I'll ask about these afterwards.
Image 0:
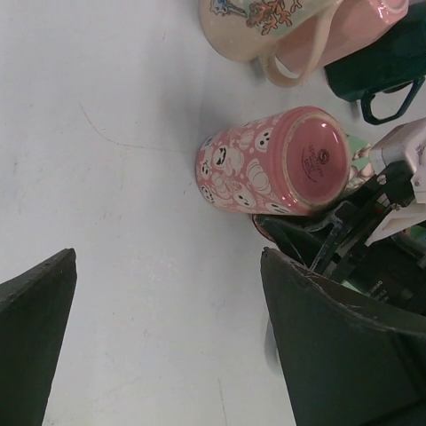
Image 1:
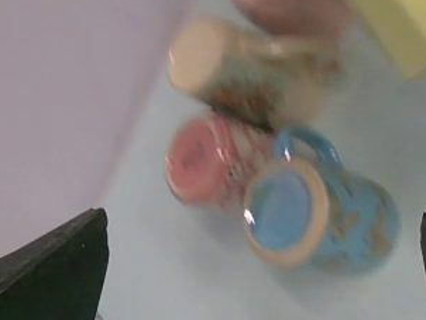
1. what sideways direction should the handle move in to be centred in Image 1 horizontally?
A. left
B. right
A
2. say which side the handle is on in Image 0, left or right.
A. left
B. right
B
